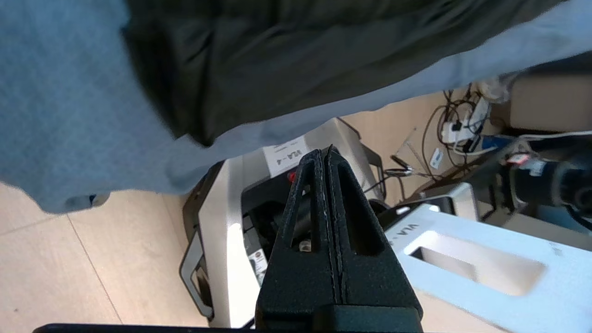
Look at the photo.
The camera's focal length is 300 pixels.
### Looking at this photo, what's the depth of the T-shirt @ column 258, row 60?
Looks like 179 mm.

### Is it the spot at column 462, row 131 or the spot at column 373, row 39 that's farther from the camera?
I'd go with the spot at column 462, row 131.

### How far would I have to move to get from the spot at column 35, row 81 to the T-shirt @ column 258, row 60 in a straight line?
~127 mm

